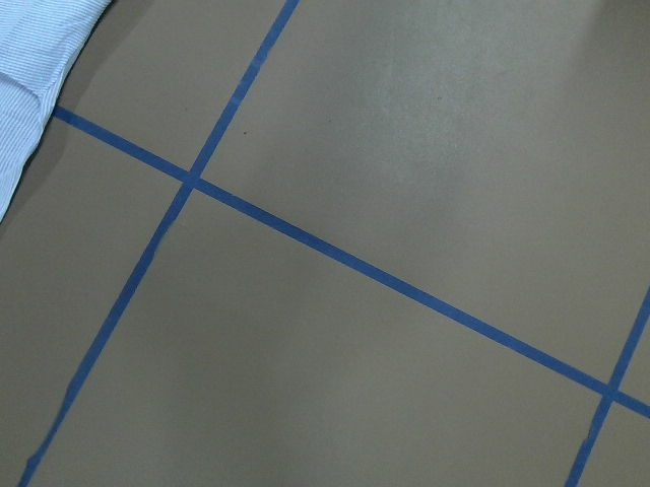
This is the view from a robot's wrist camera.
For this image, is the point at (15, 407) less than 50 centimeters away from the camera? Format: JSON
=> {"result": true}
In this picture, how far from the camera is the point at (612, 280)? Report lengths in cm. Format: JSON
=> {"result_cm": 40.8}
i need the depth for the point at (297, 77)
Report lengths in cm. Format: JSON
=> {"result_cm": 40.9}
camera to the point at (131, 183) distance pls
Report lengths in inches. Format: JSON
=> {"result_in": 15.5}
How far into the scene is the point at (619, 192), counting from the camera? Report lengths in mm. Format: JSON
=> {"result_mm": 415}
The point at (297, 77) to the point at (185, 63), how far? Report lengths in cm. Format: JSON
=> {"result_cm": 9.7}
